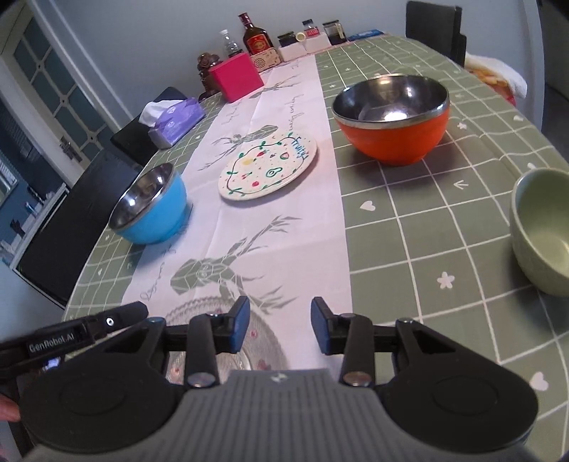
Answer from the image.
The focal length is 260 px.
Question: Which one is less deep in the scene, point [207, 39] or point [395, 258]?
Answer: point [395, 258]

Question: Locate the blue steel-lined bowl with one point.
Answer: [151, 209]

Question: Which object has the greater depth, point [137, 136] or point [369, 283]?
Answer: point [137, 136]

